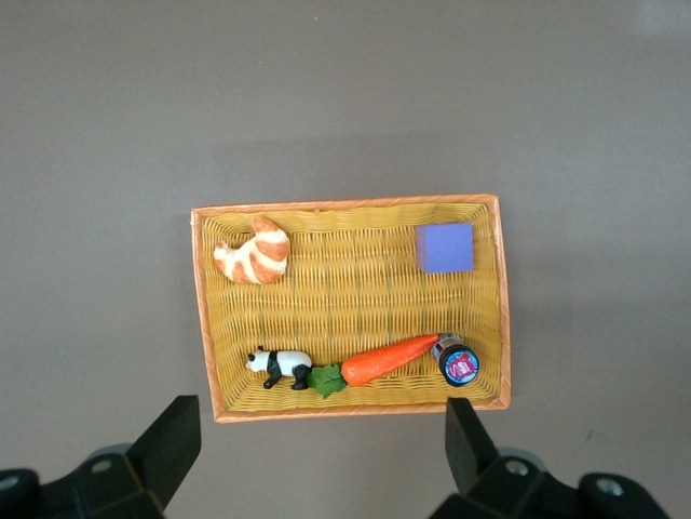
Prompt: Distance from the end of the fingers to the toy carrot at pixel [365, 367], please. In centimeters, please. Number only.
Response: 42.1

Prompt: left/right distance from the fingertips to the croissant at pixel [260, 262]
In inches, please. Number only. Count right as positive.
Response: -4.2

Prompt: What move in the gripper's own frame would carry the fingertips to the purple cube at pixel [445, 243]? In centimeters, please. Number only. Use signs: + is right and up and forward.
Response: (13.3, 5.5, 37.8)

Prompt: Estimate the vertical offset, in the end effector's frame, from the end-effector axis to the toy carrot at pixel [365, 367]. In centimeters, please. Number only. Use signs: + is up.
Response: -11.5

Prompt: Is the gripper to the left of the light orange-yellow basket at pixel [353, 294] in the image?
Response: Yes

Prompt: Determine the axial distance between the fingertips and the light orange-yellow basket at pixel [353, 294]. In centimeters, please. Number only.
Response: 43.8

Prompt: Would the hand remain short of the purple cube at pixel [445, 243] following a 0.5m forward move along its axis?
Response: No

